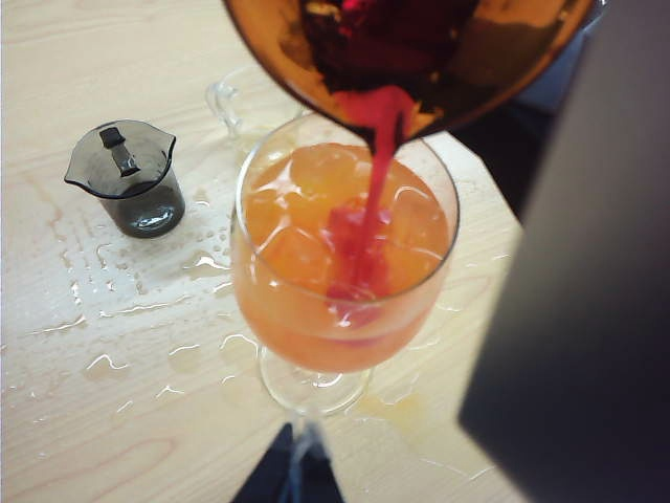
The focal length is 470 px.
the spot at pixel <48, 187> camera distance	34.8 cm
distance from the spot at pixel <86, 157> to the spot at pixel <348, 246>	23.2 cm
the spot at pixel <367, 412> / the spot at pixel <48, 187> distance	27.8 cm
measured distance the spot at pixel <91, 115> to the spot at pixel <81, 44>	8.1 cm
